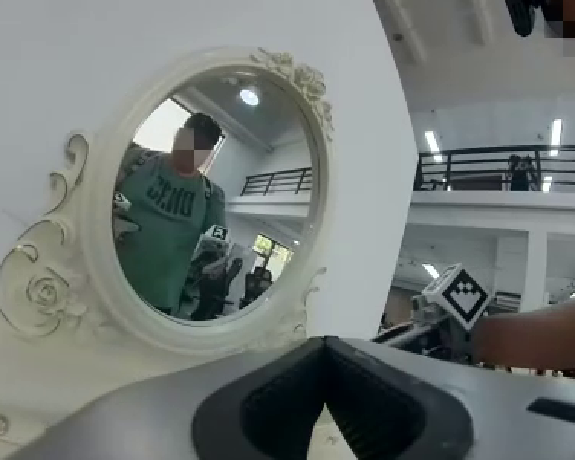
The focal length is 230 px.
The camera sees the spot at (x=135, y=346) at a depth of 341 millimetres.
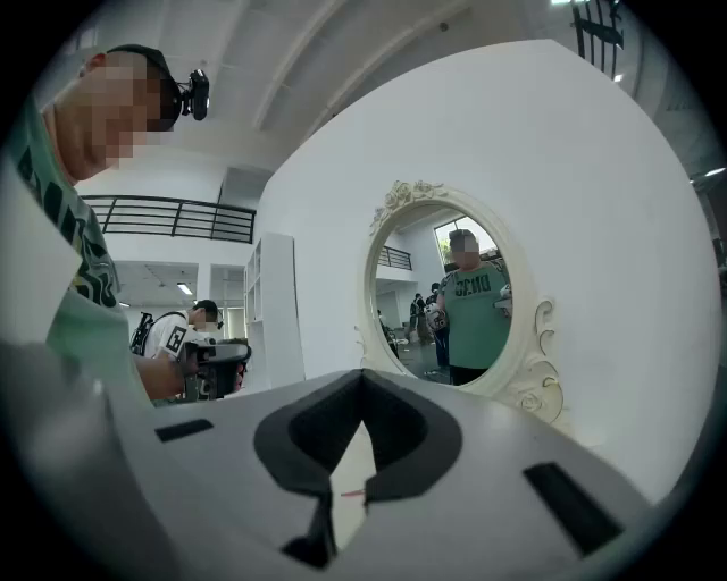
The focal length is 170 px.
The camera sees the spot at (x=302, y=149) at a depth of 1328 millimetres.
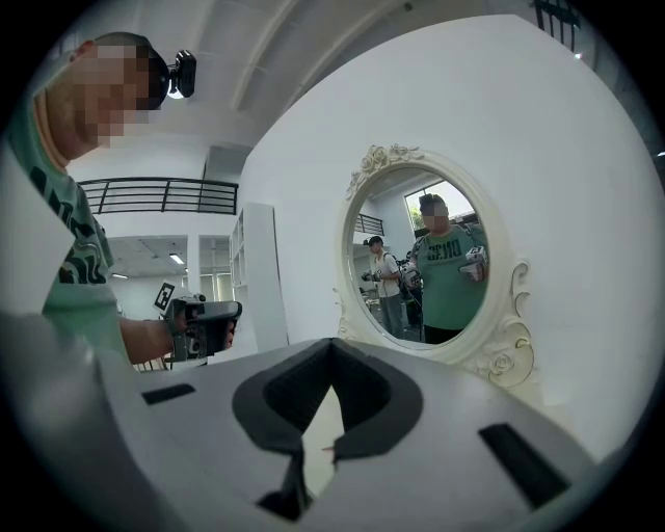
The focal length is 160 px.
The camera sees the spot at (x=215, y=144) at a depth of 2605 millimetres.
